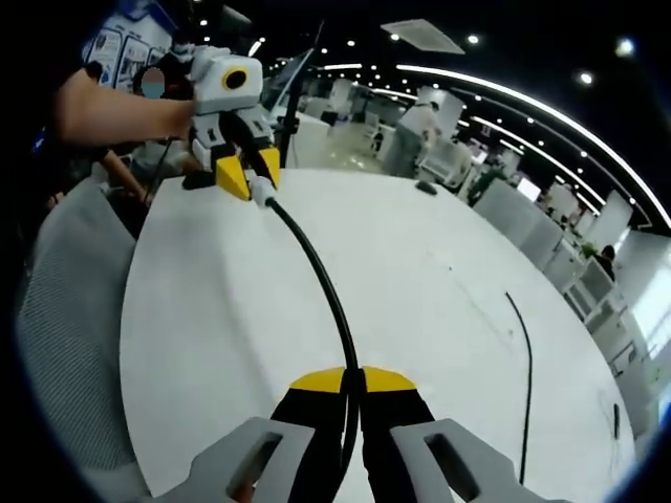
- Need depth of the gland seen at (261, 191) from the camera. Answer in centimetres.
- The gland seen at (261, 191) sits about 17.0 cm away.
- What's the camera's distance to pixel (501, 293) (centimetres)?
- The depth is 44.6 cm.
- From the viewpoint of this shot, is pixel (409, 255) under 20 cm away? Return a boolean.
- false
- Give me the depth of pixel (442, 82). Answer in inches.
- Roughly 157.6 in.
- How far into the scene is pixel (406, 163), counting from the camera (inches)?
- The camera is 145.8 in from pixel (406, 163).
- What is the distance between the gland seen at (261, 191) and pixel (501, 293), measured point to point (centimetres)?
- The distance is about 55.3 cm.
